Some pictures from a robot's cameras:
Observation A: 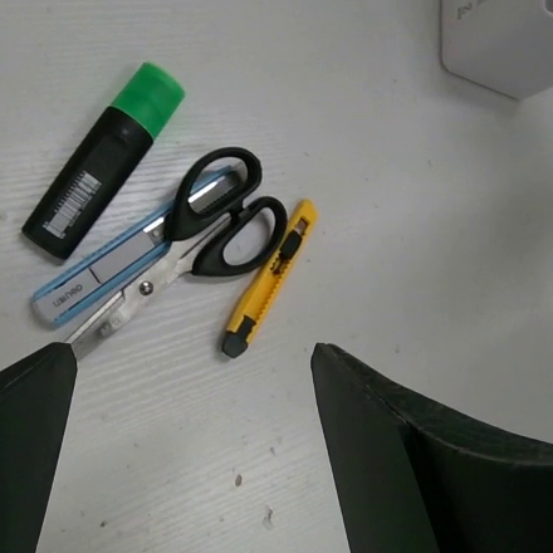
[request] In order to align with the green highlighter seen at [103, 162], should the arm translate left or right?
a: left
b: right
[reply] a
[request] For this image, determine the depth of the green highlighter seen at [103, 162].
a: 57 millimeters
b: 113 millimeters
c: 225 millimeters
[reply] c
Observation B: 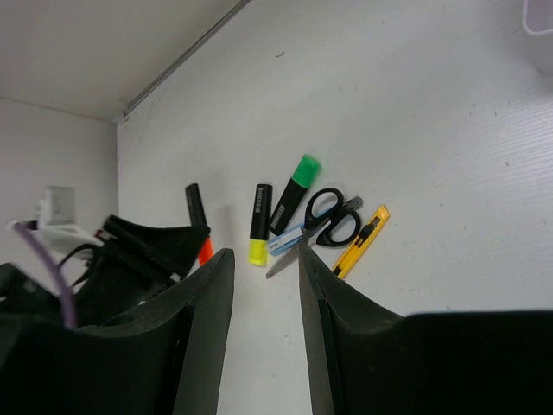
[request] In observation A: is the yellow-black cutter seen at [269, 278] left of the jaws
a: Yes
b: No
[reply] b
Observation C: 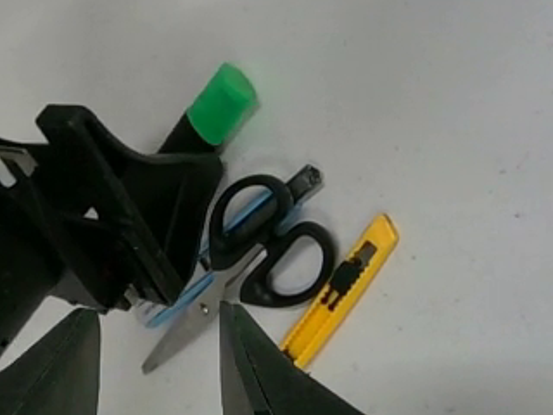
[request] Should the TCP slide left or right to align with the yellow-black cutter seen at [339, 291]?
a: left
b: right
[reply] b
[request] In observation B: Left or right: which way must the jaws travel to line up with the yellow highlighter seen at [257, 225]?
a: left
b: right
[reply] a
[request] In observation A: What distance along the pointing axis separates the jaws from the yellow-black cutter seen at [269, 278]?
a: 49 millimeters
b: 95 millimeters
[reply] b
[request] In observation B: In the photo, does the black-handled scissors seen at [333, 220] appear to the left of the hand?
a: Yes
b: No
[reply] b
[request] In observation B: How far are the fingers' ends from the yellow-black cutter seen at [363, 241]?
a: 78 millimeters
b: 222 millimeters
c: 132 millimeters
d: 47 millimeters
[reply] b
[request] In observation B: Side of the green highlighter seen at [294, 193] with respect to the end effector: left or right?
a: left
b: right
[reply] b
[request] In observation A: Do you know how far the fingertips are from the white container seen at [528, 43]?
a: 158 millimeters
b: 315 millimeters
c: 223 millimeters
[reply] b
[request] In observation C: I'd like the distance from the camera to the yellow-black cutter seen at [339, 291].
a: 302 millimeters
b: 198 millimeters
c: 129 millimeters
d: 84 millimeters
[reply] a
